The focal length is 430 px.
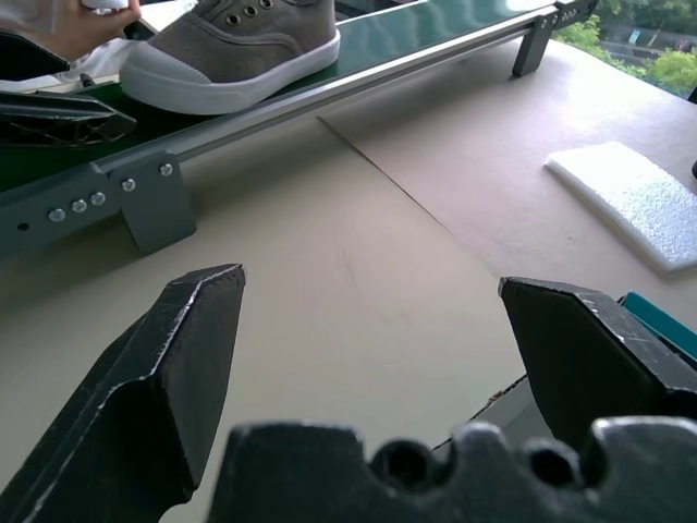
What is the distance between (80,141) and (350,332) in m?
0.175

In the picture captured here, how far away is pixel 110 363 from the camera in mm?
61

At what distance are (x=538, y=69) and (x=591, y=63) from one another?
8.6cm

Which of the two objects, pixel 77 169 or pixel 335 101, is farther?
pixel 335 101

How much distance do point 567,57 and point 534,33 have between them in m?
0.137

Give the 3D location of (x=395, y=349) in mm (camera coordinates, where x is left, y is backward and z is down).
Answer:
(-30, -249, 51)

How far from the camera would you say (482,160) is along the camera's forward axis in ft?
1.286

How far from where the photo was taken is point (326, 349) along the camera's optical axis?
0.247m

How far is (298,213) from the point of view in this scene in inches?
12.91

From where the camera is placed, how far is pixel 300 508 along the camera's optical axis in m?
0.043

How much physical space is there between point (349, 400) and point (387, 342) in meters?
0.043

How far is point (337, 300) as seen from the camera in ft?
0.897

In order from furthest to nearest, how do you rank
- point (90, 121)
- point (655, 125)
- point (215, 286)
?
point (655, 125), point (90, 121), point (215, 286)

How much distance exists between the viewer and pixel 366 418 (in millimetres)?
219

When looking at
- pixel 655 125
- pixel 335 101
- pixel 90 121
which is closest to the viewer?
pixel 90 121

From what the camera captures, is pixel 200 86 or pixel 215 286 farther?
pixel 200 86

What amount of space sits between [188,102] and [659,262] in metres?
0.343

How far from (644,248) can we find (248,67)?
12.33 inches

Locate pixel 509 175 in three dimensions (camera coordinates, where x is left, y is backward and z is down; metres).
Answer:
(-0.146, -0.378, -0.076)

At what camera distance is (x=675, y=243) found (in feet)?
1.046

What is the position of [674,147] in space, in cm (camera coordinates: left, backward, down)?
(-32.9, -42.2, -11.4)

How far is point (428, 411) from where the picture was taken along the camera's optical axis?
0.223m

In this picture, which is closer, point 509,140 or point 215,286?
point 215,286
